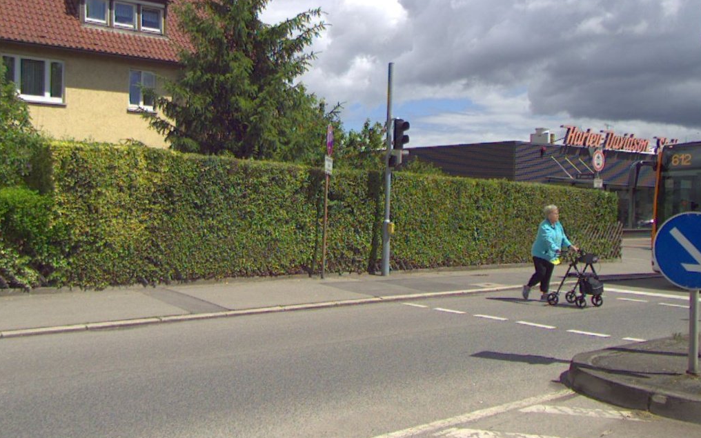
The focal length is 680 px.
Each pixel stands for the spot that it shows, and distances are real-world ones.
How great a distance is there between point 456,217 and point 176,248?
7368mm

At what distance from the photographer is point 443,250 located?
1601 cm

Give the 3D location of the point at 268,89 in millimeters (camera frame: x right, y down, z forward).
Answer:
(-1831, -2766, 14923)

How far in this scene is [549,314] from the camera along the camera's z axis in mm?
10039

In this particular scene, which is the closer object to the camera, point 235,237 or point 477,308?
point 477,308

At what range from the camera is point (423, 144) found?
117 ft

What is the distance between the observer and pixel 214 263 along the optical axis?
11732 mm

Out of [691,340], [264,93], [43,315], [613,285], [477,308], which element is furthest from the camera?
[264,93]

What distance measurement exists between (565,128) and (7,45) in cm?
2519

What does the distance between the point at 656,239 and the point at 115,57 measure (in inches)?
834

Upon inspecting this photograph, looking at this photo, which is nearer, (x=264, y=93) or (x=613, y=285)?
(x=613, y=285)

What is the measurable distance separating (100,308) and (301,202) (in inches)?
206

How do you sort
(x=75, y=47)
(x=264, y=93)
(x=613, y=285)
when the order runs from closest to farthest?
1. (x=613, y=285)
2. (x=264, y=93)
3. (x=75, y=47)

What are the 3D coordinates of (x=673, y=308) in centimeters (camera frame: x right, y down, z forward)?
(468, 127, 1092)

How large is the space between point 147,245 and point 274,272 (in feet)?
8.91

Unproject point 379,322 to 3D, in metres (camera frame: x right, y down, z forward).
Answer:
(0.34, 1.26, 8.86)

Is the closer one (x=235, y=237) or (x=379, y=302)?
(x=379, y=302)

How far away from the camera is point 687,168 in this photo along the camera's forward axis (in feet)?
50.1

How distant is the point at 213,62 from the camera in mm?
15949

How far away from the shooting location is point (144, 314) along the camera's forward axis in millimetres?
8456

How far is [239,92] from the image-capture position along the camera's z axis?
15.4 metres

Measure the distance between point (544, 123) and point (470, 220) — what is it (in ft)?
92.1

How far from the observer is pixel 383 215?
14287 millimetres
